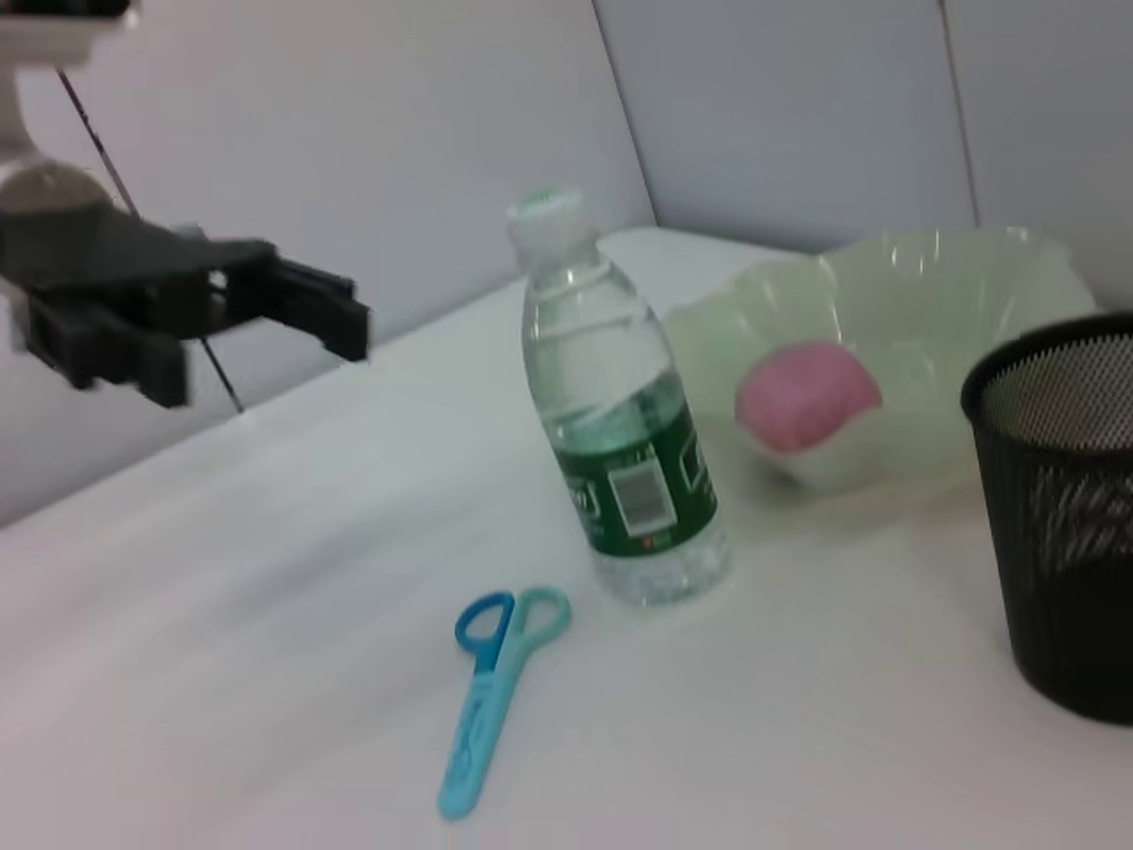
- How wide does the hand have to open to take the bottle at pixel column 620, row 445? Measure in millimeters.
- 57 millimeters.
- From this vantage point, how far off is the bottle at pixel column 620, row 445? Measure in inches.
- 16.4 inches.
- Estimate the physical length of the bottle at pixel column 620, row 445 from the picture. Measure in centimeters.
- 17.6 centimeters.
